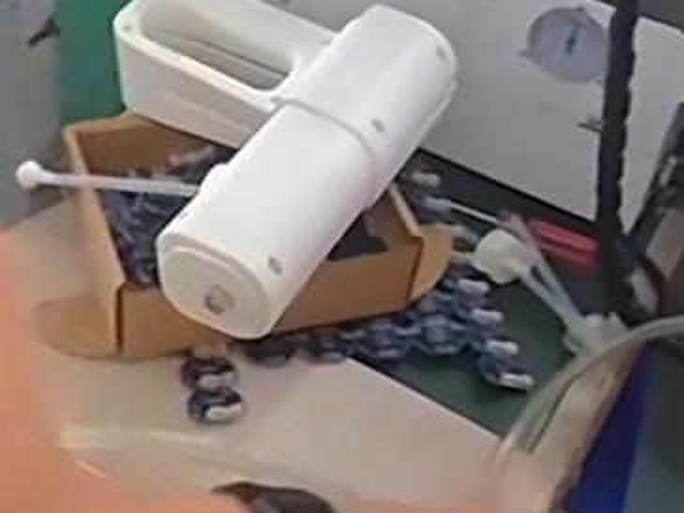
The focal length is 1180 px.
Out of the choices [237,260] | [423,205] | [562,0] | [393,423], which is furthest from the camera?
[423,205]

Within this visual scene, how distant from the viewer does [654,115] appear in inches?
26.88

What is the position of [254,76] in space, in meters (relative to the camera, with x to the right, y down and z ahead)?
(-0.050, -0.103, 0.666)

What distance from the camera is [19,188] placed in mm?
650

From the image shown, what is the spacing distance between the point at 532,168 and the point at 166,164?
22.7 centimetres

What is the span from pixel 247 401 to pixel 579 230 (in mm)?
250

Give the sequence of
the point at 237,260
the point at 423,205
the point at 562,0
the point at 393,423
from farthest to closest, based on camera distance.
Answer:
the point at 423,205 → the point at 562,0 → the point at 393,423 → the point at 237,260

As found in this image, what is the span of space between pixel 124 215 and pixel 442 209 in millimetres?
200

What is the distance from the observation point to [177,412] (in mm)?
586

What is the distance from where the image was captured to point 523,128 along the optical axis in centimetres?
72.8

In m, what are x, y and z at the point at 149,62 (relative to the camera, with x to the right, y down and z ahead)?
(-0.107, -0.108, 0.643)

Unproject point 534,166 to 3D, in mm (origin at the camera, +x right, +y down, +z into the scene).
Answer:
(118, -56, 739)

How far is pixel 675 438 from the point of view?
4.646 feet

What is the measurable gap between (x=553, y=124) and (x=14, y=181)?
32.1cm

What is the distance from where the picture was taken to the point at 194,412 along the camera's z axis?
0.591 metres

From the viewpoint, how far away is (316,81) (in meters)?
0.660

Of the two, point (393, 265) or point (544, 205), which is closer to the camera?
point (393, 265)

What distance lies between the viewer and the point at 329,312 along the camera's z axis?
639 mm

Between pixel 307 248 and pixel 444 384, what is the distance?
0.460 feet

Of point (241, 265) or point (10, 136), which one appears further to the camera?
point (10, 136)

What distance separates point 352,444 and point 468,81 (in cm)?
25.2

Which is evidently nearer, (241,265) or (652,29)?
(241,265)

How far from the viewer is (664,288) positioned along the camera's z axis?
0.734m
